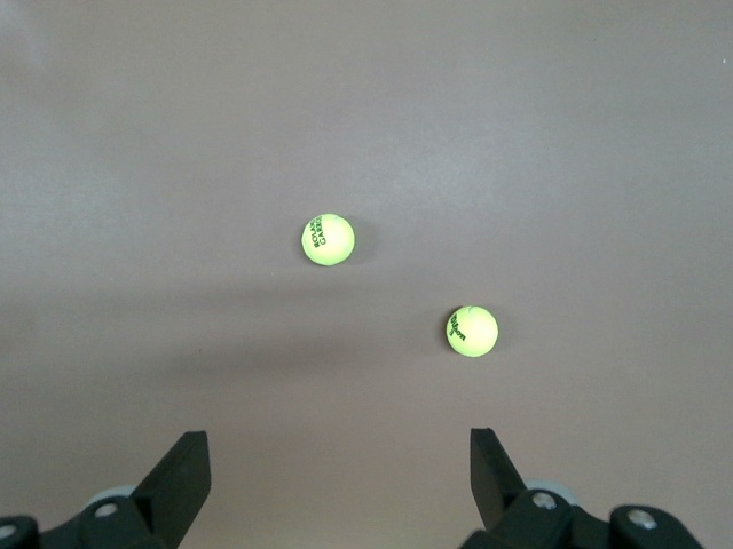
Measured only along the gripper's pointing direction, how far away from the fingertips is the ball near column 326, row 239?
404 millimeters
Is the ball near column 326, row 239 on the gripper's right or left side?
Left
